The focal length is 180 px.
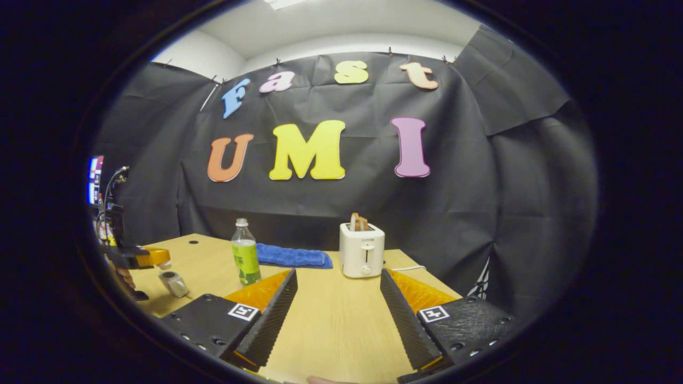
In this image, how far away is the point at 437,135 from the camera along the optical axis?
0.618 metres

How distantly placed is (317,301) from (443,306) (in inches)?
14.24

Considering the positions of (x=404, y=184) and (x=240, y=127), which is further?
(x=240, y=127)

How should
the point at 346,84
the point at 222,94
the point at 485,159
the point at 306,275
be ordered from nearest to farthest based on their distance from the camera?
the point at 306,275
the point at 485,159
the point at 346,84
the point at 222,94

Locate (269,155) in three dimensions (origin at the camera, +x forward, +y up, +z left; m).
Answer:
(0.762, 0.224, 0.360)

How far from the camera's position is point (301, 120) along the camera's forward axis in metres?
0.748

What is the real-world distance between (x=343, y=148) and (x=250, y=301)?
69.9cm

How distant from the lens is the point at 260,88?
828 millimetres

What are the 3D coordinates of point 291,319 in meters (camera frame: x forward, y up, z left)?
(0.247, -0.286, 0.105)

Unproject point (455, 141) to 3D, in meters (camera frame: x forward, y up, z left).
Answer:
(0.600, 0.274, -0.497)

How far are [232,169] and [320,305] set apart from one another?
84.7 centimetres

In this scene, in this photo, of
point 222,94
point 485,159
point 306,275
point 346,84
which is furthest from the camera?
point 222,94

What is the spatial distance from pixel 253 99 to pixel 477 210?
142.2 centimetres

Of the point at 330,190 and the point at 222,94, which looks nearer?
the point at 330,190

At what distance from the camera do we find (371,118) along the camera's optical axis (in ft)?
2.287

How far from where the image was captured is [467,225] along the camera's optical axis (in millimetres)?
592

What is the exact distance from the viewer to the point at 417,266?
1.662ft

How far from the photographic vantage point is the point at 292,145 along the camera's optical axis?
74.2 cm

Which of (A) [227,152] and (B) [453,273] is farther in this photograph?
(A) [227,152]

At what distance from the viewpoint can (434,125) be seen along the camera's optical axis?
24.31 inches

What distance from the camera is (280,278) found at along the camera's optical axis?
12.5 centimetres

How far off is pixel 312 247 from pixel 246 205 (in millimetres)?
399

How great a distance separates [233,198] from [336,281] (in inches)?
27.06
